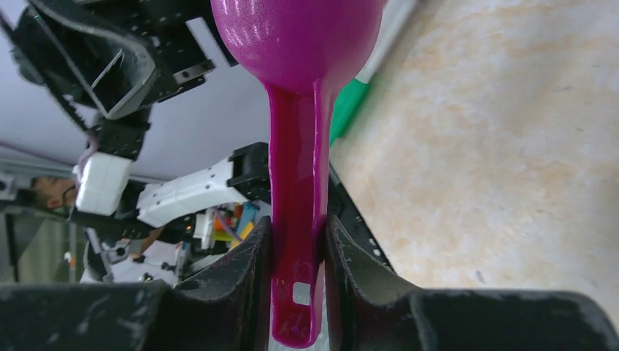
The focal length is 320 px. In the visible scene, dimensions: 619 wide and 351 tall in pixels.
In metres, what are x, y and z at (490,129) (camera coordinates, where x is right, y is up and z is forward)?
(0.158, 0.042, 0.274)

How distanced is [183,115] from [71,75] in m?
0.452

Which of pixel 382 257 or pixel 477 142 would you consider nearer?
pixel 477 142

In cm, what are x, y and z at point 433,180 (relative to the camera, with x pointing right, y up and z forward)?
(12.8, -0.3, 32.4)

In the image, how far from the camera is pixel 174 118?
0.737 m

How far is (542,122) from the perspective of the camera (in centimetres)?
23.4

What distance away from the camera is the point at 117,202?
0.489 m

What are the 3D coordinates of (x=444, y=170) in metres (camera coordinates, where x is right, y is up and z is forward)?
(0.134, 0.008, 0.313)

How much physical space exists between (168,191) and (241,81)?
1.082ft

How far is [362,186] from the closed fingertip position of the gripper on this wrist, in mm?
306

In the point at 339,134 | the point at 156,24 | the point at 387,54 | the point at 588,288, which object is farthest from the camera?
the point at 339,134

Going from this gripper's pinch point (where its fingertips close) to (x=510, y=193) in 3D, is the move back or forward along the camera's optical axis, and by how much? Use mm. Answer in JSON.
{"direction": "forward", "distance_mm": 100}

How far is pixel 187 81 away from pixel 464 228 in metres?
0.277

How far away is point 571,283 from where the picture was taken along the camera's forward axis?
204 millimetres

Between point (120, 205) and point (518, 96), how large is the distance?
0.573 m

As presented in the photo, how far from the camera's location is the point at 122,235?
1.783ft

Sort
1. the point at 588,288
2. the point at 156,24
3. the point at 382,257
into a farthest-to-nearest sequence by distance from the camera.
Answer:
the point at 382,257, the point at 156,24, the point at 588,288

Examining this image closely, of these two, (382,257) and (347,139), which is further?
(347,139)

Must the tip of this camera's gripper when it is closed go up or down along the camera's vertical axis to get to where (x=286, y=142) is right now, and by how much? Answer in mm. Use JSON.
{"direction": "up", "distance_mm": 34}

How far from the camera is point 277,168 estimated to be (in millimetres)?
124

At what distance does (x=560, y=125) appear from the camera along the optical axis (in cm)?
22.3

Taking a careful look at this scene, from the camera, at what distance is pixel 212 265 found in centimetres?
8.8

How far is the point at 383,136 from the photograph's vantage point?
0.416 m

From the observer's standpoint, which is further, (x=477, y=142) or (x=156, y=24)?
(x=477, y=142)

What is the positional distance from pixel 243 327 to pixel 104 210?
535mm

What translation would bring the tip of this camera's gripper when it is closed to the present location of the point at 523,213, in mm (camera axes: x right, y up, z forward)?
(166, -6, 88)

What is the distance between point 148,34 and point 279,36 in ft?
0.714
